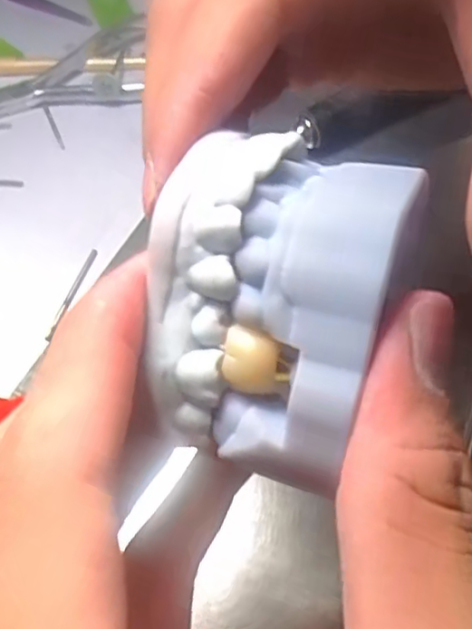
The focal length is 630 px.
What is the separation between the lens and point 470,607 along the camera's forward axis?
0.267 feet

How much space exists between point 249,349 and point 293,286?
14 mm

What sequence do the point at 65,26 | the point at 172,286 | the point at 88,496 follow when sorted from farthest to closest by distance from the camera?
the point at 65,26 → the point at 172,286 → the point at 88,496

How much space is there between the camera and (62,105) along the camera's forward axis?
1.015ft

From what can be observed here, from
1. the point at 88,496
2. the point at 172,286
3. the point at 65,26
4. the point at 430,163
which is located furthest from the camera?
the point at 65,26

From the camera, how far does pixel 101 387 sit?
9.2cm

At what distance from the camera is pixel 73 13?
354mm

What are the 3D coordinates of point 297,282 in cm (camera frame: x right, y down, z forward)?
(1.0, -0.5, 9.8)

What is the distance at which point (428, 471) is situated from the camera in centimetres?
8.8

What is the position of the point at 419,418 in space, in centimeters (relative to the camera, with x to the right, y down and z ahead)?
(2.6, 1.5, 9.2)

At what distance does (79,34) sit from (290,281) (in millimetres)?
302

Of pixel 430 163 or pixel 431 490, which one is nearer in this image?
pixel 431 490

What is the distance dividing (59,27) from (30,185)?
0.121m

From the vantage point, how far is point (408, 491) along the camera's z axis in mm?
86

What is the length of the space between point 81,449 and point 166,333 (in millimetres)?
29

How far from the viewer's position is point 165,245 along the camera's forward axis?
10.5 cm

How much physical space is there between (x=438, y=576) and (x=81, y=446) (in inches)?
1.94

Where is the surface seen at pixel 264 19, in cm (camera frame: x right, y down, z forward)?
(0.5, -5.5, 11.5)

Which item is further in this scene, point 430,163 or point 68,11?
point 68,11

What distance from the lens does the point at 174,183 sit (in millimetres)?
107

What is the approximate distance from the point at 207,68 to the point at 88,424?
0.068 m

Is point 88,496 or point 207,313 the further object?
point 207,313

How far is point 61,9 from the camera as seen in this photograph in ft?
1.165
